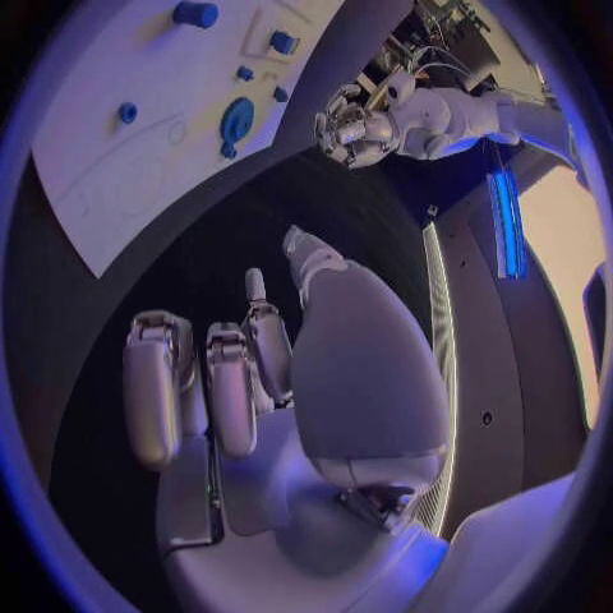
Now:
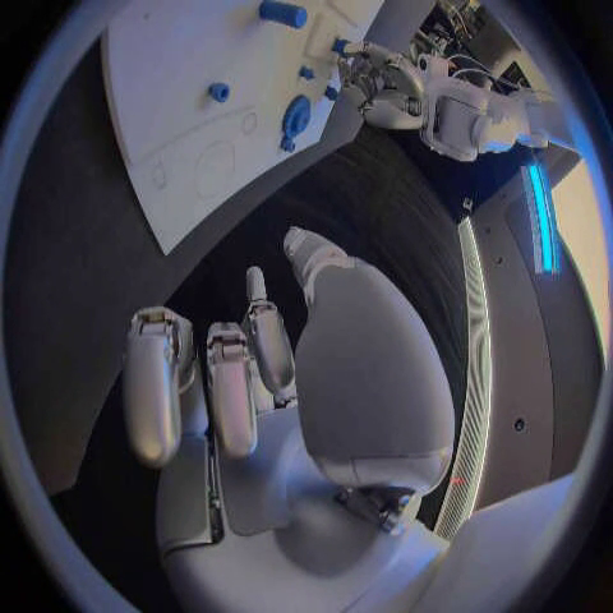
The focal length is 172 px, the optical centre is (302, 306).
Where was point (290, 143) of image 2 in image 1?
[231, 150]
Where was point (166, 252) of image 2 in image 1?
[98, 275]
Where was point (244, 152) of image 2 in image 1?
[174, 164]
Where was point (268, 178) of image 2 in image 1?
[210, 186]
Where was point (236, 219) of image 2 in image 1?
[176, 231]
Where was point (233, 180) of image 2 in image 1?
[164, 194]
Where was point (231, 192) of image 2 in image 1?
[164, 206]
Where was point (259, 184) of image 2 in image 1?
[200, 194]
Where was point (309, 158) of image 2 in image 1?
[260, 164]
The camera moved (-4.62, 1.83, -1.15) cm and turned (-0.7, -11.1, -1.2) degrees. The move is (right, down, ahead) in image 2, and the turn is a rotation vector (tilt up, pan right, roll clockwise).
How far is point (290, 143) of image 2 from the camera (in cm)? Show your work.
Match in image 1: (231, 150)
Lens distortion: too large to triangulate
Estimated depth ≈ 23.9 cm
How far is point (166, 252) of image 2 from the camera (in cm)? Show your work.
Match in image 1: (98, 275)
Lens distortion: too large to triangulate
Estimated depth ≈ 17.0 cm
